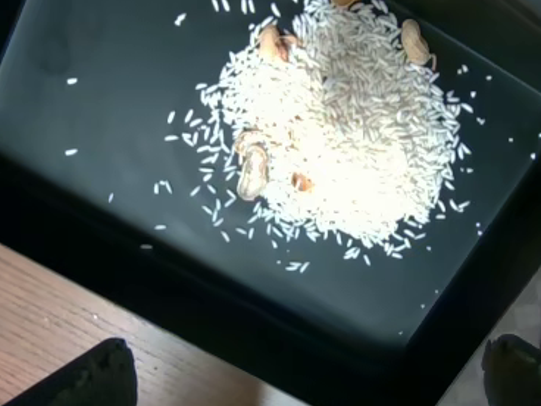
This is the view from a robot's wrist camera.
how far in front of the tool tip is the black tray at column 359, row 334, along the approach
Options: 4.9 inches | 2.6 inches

4.9 inches

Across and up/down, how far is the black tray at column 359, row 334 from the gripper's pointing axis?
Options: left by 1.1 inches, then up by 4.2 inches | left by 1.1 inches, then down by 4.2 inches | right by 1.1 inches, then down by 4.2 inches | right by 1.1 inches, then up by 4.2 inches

right by 1.1 inches, then down by 4.2 inches

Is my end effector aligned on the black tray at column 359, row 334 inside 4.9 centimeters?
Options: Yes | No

No

